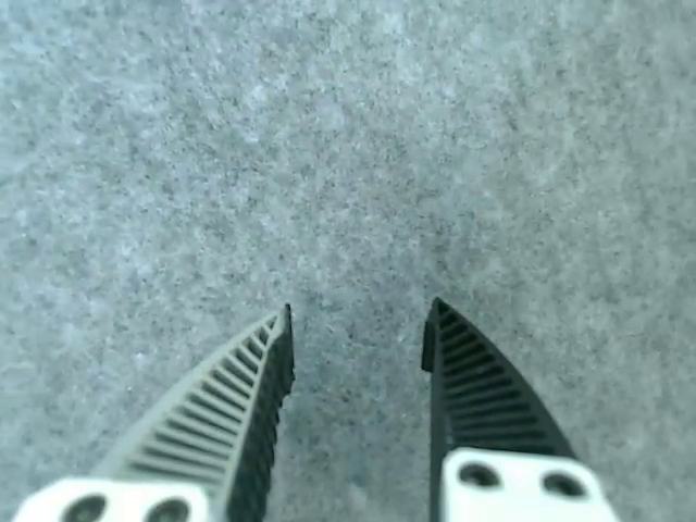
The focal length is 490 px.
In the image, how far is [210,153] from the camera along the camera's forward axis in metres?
0.133

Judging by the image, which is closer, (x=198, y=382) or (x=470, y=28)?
(x=198, y=382)

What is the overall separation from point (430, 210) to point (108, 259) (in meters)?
0.090

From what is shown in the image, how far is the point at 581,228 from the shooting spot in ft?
0.505

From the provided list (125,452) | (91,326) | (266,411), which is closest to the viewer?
(125,452)

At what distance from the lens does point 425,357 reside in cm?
12.4

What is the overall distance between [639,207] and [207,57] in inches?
5.43

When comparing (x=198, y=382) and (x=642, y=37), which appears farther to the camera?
(x=642, y=37)

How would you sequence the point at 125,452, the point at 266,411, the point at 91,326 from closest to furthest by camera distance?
the point at 125,452 < the point at 266,411 < the point at 91,326

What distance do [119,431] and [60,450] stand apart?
0.016 meters

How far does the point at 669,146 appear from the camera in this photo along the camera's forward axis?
15.7 cm

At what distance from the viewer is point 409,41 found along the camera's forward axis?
0.137m

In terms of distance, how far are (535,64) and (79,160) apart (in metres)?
0.130

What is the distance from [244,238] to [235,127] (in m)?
0.030

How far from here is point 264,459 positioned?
10.3 cm

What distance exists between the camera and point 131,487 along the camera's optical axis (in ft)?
0.236

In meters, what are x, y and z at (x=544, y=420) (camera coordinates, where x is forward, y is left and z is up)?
(0.088, -0.035, -0.028)

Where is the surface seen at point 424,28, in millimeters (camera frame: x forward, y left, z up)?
(138, -22, 66)

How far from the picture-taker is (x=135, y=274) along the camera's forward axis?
13.3cm

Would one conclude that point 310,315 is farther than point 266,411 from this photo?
Yes

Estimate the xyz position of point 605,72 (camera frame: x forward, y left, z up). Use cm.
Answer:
(15.0, -7.9, 5.8)

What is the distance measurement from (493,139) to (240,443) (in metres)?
0.109

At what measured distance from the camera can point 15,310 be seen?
0.422 feet
